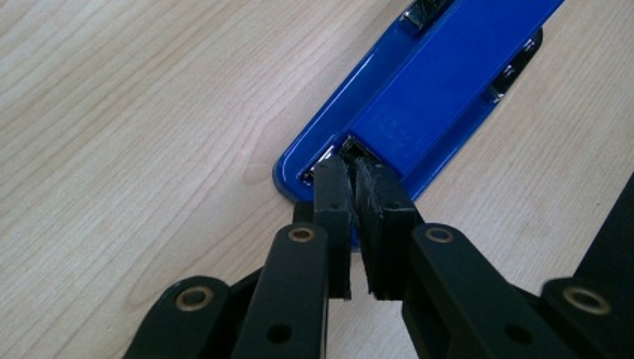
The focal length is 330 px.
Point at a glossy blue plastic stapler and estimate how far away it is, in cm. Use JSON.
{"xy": [428, 84], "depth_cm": 11.4}
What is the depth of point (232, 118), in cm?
13.0
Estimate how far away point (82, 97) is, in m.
0.12
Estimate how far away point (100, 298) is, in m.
0.11
